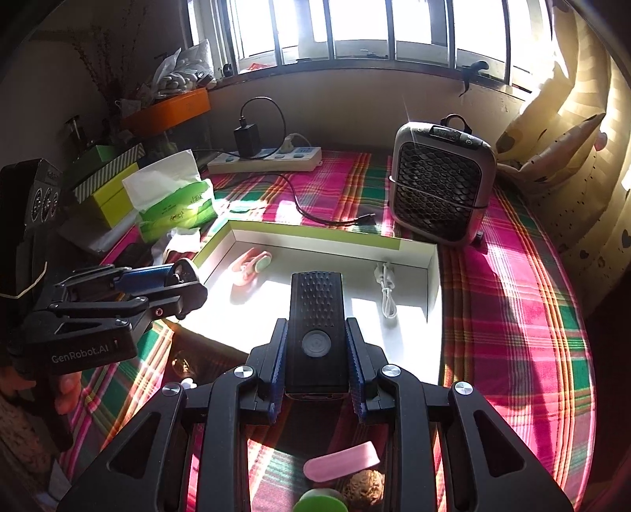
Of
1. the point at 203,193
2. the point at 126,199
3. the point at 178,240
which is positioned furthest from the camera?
the point at 126,199

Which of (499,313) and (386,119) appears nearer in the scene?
(499,313)

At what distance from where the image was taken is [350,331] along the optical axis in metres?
0.106

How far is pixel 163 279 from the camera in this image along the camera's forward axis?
0.560 ft

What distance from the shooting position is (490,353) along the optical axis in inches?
6.54

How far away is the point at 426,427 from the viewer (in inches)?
2.01

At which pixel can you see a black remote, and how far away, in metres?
(315, 327), 0.109 metres

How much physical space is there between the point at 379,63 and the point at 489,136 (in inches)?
11.80

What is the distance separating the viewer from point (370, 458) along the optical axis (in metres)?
0.115

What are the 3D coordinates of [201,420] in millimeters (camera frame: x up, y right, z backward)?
(-53, -38, -63)

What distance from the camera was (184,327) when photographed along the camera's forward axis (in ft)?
0.583

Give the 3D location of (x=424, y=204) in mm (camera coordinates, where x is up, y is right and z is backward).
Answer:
(67, 124, -245)

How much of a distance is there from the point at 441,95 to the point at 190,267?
568 mm

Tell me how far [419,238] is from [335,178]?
7.94 inches

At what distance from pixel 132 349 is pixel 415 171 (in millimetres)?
281

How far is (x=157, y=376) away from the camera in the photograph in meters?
0.183

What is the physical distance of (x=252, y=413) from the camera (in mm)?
66

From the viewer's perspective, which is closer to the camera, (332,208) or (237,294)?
(237,294)
